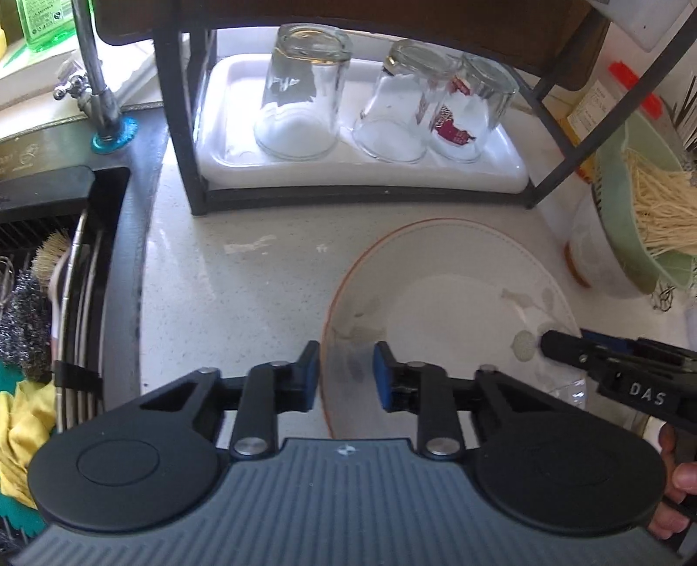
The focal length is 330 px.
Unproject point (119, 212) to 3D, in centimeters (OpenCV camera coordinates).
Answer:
(-15.5, -4.1, 17.8)

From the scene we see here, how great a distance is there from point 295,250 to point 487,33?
0.690ft

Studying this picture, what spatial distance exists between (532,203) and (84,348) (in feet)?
1.24

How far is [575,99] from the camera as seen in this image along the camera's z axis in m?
0.32

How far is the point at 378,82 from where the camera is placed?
20.4cm

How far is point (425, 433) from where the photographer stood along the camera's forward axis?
0.06 m

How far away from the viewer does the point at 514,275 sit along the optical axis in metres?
0.20

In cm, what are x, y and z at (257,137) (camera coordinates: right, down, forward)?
(-6.6, -9.7, 21.3)

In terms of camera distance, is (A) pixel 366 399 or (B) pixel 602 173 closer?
(A) pixel 366 399

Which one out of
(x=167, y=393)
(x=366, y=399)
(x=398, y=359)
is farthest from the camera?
(x=398, y=359)

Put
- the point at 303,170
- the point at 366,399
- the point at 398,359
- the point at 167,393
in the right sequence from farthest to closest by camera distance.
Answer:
1. the point at 303,170
2. the point at 398,359
3. the point at 366,399
4. the point at 167,393

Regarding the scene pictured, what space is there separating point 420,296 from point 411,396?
0.331 feet

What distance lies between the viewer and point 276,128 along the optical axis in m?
0.21

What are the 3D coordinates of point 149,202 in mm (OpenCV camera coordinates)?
(-132, -47, 184)

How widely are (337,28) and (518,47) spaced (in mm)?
144

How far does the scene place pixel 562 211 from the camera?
0.962ft

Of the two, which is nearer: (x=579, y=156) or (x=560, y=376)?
(x=560, y=376)

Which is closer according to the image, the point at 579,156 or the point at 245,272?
the point at 245,272

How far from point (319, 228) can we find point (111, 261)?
13.7 centimetres

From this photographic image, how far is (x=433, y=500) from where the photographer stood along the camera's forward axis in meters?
0.04

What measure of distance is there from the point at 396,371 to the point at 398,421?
7.1 centimetres

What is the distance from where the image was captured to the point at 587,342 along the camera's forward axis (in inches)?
6.56

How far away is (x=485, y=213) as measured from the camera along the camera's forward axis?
25.3 cm
